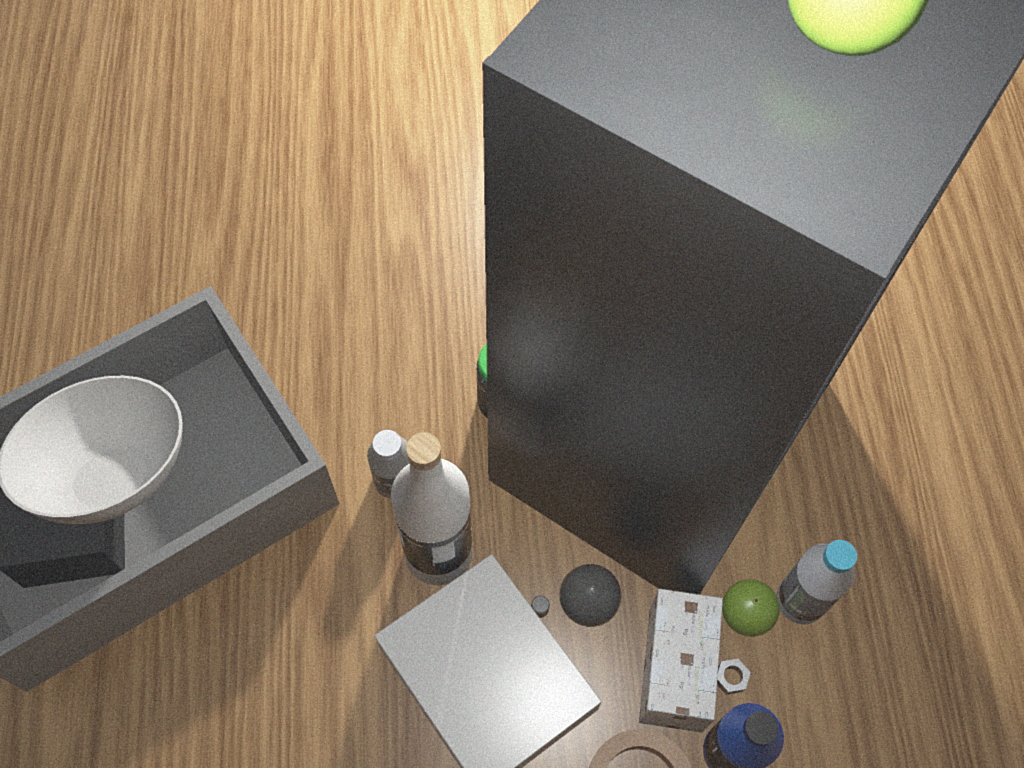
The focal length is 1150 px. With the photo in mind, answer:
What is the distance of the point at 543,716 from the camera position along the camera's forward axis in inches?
45.60

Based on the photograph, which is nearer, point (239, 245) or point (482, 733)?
point (482, 733)

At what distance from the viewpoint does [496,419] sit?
3.780 ft

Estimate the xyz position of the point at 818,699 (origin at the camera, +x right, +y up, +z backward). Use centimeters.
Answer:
(32.5, -33.5, -121.6)

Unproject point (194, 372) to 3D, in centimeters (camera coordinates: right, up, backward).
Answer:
(-38.0, 1.4, -137.2)

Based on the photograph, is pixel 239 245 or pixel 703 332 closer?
pixel 703 332

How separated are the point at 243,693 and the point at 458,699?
234 millimetres

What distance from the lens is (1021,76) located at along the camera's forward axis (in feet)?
5.230

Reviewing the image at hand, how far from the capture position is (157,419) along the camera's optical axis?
123.5 cm

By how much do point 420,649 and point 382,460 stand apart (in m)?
0.203

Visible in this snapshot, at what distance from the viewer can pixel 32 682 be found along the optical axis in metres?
1.197

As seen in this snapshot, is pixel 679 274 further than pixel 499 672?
No

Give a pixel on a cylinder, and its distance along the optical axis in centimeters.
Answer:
[540, 606], 123.5 centimeters

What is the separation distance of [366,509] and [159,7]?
82.4cm

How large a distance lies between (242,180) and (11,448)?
0.486m

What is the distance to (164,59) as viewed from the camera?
1.587 m

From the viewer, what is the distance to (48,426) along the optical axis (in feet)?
4.023

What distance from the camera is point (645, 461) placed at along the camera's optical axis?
1.016 m
